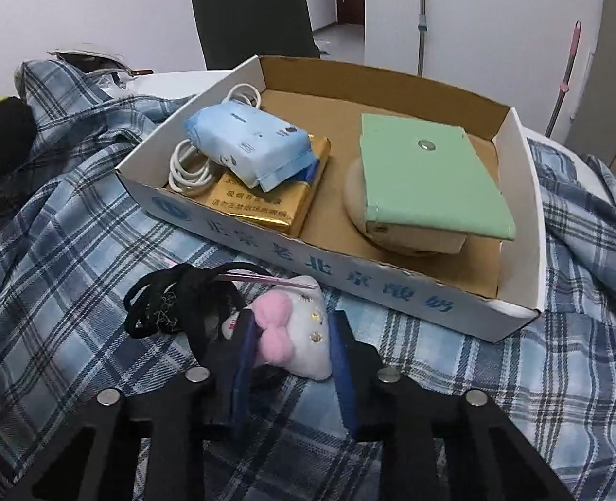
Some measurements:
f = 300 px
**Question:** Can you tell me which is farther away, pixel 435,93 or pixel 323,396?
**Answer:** pixel 435,93

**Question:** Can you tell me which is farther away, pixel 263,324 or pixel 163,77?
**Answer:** pixel 163,77

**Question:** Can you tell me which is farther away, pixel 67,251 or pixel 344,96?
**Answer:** pixel 344,96

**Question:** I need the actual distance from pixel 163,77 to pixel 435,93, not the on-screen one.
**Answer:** 40.4 cm

